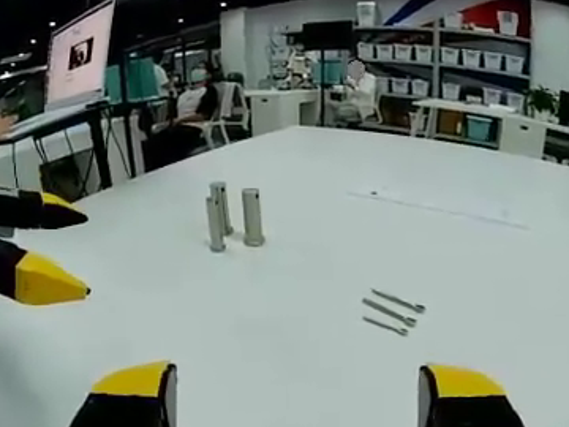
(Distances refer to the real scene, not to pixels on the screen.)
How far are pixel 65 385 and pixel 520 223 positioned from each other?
1.897 feet

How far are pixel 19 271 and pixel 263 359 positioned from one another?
17.2 centimetres

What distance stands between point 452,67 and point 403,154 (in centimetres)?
448.5

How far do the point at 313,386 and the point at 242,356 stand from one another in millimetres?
58

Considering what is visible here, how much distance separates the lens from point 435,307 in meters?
0.267

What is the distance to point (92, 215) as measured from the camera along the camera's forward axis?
1.578 ft

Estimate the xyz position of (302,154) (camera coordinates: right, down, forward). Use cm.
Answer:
(4.4, -14.3, 80.1)

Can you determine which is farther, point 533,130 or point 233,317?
point 533,130

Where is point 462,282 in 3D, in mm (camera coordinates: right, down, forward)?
(178, 68, 297)

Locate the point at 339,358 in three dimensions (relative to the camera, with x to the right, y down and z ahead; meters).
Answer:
(0.040, 0.104, 0.223)

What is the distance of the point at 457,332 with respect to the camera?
0.769 ft

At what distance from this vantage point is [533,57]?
11.187 ft

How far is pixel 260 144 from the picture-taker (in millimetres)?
922

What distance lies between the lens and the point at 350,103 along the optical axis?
3.965 meters

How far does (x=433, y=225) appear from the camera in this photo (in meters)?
0.420

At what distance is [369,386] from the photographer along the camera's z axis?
0.644 ft

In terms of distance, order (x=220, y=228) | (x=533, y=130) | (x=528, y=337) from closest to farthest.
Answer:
(x=528, y=337)
(x=220, y=228)
(x=533, y=130)

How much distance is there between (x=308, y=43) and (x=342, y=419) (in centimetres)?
412.3

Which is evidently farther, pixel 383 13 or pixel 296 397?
pixel 383 13

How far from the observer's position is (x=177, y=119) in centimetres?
245.4

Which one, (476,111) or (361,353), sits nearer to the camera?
(361,353)

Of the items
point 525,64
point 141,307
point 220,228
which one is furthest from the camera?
point 525,64

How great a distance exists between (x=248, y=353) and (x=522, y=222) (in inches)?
17.37
